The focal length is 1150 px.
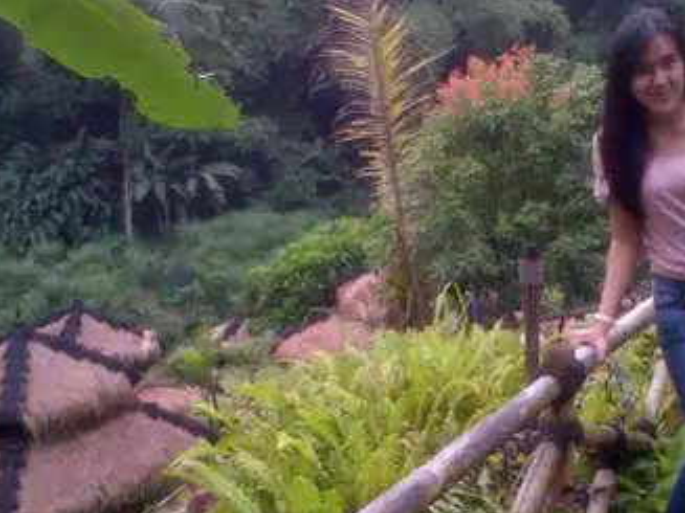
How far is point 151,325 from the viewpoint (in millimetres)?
17669

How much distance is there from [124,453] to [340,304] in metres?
3.04

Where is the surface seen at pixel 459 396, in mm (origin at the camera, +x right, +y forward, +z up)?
(383, 3734, -458)

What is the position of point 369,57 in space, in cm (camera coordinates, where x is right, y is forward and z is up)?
(17, 729, 125)

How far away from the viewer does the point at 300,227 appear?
69.0ft

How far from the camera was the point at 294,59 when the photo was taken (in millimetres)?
22102

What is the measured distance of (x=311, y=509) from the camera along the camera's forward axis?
3.09 meters

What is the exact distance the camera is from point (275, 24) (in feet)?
70.6

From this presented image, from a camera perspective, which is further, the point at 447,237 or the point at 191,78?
the point at 447,237

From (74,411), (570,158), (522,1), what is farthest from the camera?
(522,1)

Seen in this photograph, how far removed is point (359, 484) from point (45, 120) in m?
20.2

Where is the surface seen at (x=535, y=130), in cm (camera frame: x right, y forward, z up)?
(127, 762, 83)

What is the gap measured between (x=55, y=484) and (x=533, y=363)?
21.5 ft

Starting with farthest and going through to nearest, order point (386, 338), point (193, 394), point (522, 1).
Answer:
point (522, 1), point (193, 394), point (386, 338)

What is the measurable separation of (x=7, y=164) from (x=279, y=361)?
525 inches

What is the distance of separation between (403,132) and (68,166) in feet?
48.4

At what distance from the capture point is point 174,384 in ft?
41.9

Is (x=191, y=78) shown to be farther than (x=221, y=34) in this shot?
No

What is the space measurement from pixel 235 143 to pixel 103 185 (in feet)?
8.65

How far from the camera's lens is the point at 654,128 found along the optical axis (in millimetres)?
2248

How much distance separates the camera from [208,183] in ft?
71.3

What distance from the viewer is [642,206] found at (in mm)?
2297

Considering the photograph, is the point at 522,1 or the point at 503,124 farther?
the point at 522,1
